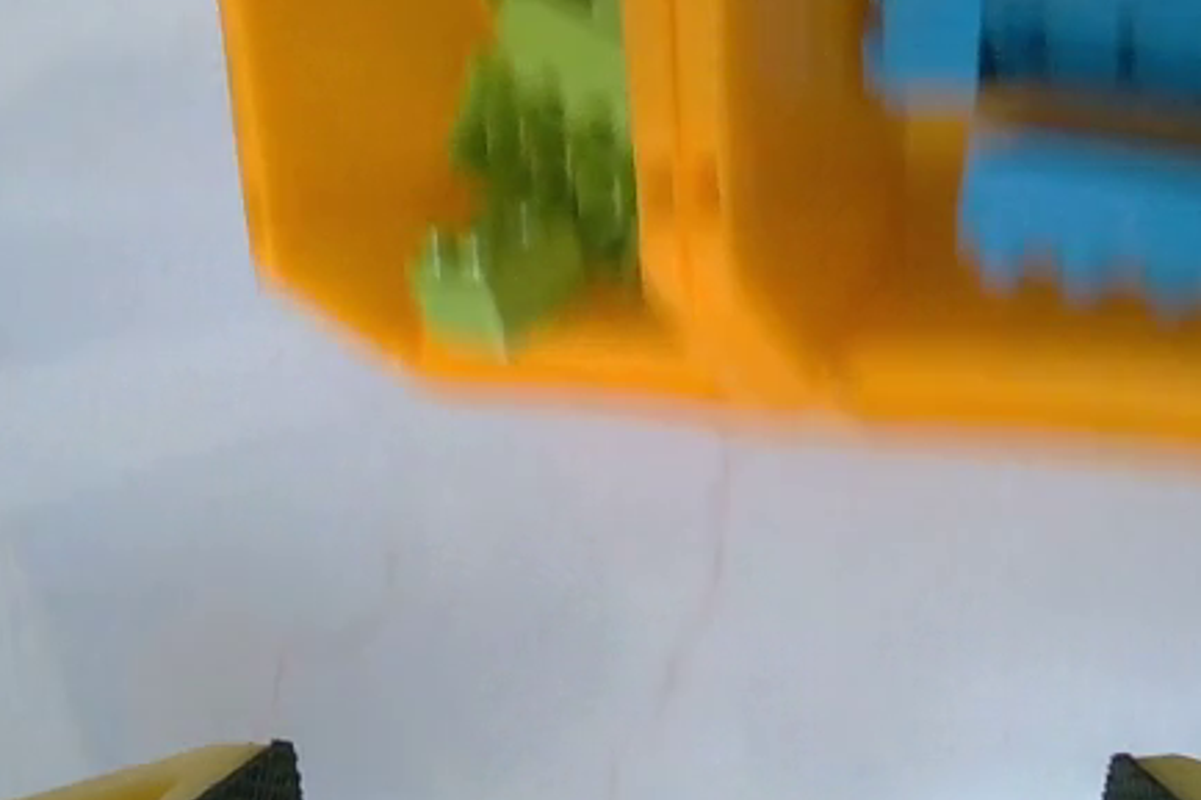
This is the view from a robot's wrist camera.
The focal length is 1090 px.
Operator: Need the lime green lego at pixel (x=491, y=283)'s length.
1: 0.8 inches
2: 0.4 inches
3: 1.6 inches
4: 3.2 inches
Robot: 3: 1.6 inches
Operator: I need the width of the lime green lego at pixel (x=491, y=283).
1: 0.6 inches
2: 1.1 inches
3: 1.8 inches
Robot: 2: 1.1 inches
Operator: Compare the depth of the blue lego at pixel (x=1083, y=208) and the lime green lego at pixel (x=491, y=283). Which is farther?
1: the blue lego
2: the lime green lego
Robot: 2: the lime green lego
